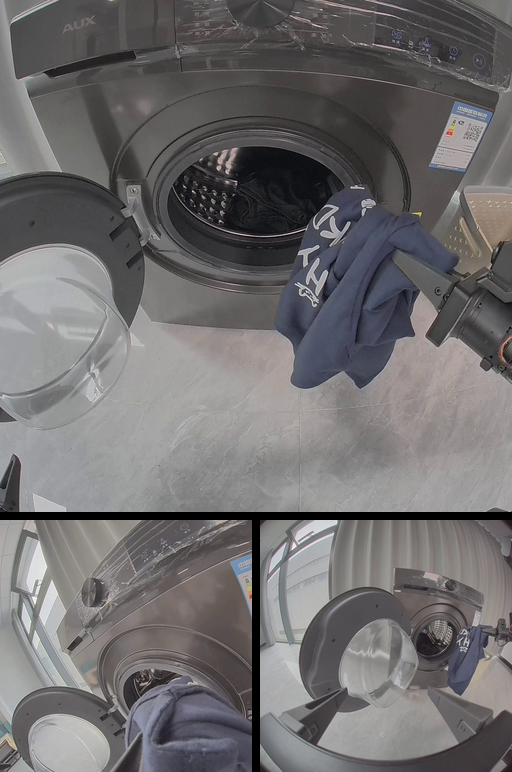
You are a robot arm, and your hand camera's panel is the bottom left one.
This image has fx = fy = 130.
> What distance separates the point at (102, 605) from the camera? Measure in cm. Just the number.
25.7
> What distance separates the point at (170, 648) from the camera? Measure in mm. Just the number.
222
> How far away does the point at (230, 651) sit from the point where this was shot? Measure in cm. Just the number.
15.1
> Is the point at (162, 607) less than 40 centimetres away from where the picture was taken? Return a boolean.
true
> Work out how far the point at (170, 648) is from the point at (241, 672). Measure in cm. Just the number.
12.6
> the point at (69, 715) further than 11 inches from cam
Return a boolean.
true
